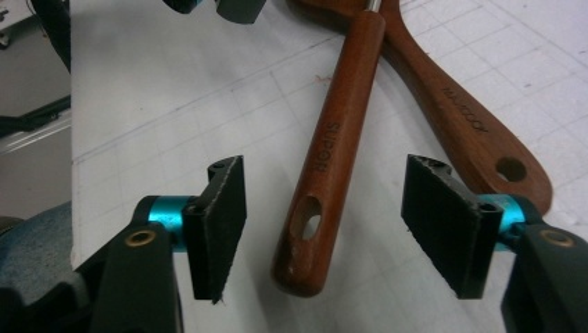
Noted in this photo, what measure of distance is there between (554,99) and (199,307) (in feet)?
0.564

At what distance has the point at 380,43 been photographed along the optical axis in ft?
0.456

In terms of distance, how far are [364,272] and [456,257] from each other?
4.7cm

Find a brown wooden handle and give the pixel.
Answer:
(333, 146)

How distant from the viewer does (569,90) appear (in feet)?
0.427

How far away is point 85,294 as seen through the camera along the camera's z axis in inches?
2.38

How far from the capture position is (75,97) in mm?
193

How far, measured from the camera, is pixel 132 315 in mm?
46

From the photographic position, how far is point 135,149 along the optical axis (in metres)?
0.162

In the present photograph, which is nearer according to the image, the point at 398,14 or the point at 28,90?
the point at 398,14

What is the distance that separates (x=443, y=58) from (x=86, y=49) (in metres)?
0.237

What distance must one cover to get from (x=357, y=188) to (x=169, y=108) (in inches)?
4.53

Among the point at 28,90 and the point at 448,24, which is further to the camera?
the point at 28,90

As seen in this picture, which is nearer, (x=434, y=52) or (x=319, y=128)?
(x=319, y=128)

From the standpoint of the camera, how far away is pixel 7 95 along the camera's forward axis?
1295mm

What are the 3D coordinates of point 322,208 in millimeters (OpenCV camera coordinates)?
(9, 14, 99)

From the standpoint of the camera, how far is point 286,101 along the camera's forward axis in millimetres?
157

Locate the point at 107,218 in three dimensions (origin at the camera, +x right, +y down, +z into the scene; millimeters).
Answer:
(-90, 25, 144)
